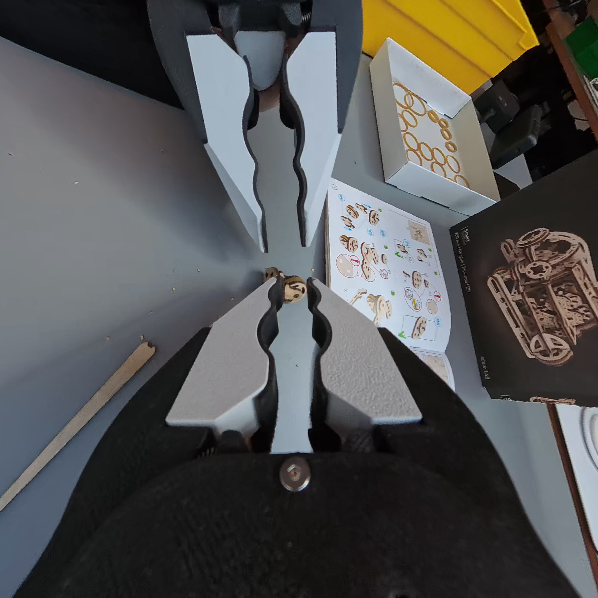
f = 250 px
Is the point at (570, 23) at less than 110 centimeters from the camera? No
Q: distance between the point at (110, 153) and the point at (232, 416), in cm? 18.8 centimeters
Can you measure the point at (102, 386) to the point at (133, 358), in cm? 1.8 centimeters
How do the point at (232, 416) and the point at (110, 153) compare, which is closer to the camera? The point at (232, 416)
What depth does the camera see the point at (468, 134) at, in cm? 37.1 centimeters
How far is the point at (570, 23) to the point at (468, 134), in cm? 222.7 centimeters
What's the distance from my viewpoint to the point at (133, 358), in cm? 13.6 centimeters
